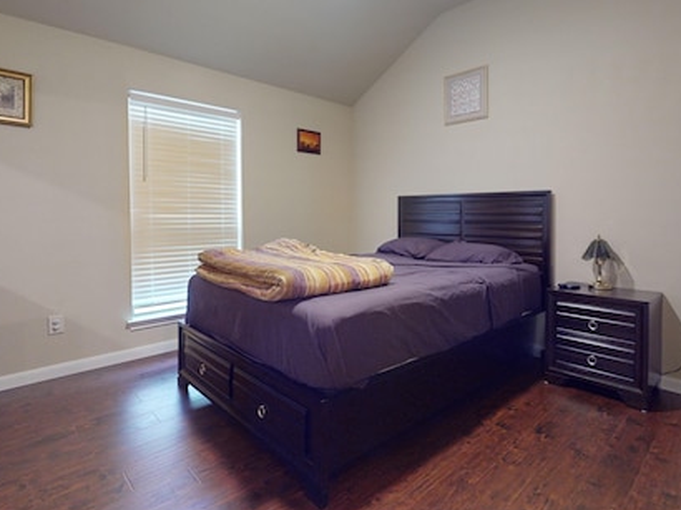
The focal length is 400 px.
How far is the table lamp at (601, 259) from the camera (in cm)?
266.0
